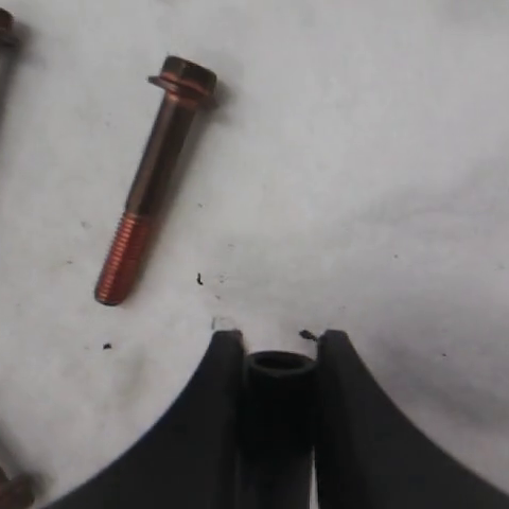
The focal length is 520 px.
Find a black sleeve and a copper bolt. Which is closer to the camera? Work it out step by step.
Black sleeve: pixel (278, 403), depth ≈ 10.1 cm
Copper bolt: pixel (157, 175), depth ≈ 15.2 cm
Compare the depths: 10.1 < 15.2
Closer to the camera: black sleeve
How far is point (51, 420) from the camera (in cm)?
16.8
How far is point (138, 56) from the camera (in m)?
0.162
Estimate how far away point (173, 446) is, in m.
0.074
